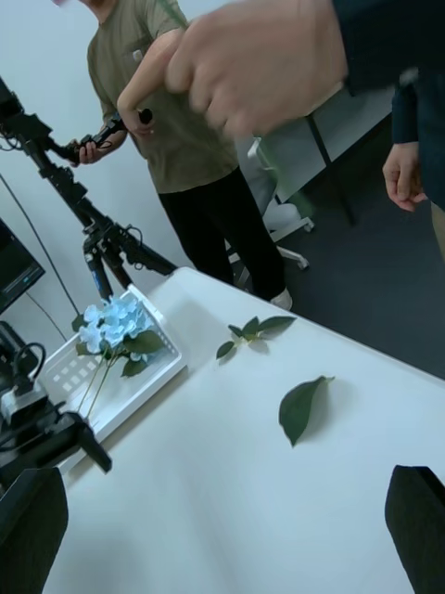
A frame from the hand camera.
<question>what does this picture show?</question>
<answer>a white table with some green leaves on it and a white basket holding blue flowers, with people standing around it.</answer>
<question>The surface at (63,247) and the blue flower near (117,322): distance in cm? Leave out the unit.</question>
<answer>164.7</answer>
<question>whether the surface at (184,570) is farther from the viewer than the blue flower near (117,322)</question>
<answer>nope</answer>
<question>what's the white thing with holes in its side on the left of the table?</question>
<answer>it's a white plastic basket or tray.</answer>
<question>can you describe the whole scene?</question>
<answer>a tilted view looks over a white table with a loose leaf, a small leafy sprig and a white basket with blue flowers in it. a person in an olive t-shirt and black pants stands behind the table near a black stand, and a blurry hand reaches across the top. there's a white chair on the dark floor in the background, and black gripper parts show at the bottom corners.</answer>
